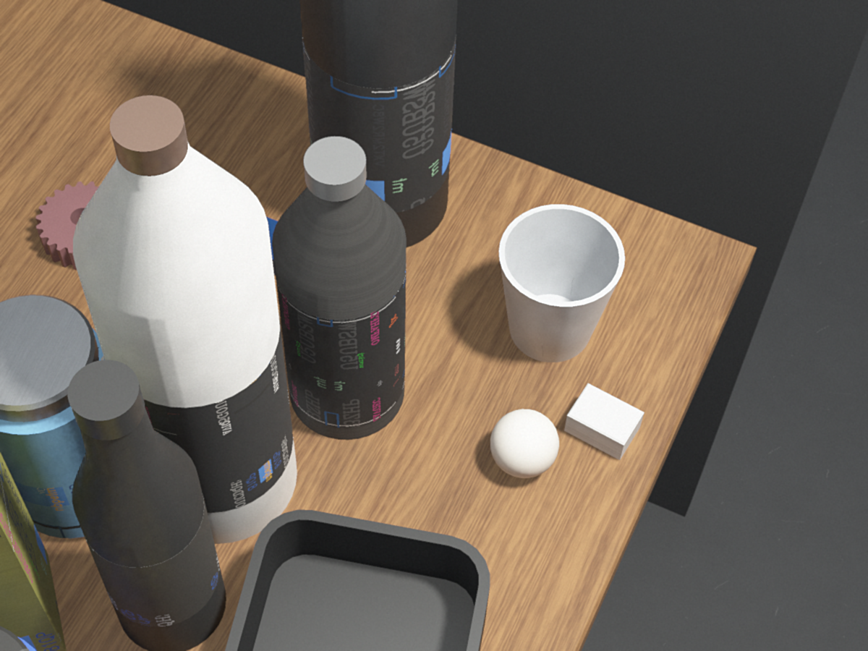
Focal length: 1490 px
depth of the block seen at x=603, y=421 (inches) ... 34
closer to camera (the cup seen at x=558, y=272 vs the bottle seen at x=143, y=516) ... bottle
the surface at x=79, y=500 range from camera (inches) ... 27
